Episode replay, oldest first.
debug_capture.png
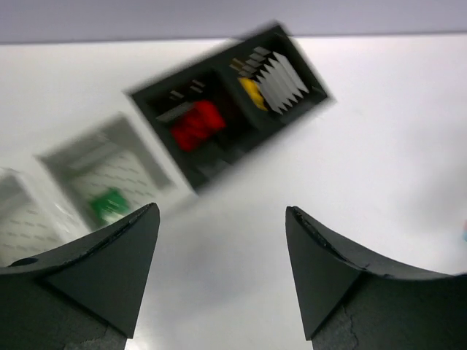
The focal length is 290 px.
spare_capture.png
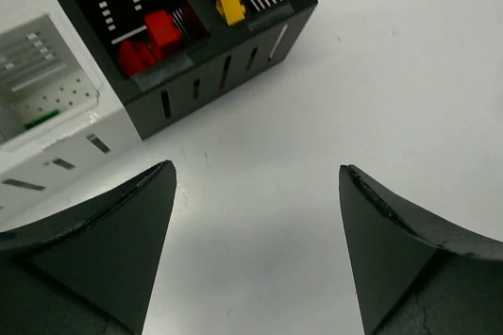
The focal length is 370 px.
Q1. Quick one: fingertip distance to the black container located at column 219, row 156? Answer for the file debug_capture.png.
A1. 11.9 centimetres

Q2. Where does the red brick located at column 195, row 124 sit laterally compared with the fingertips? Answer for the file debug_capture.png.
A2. 3.7 centimetres to the left

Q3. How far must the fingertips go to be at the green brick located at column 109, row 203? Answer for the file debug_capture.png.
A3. 20.9 centimetres

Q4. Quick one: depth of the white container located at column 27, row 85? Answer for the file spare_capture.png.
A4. 33.9 centimetres

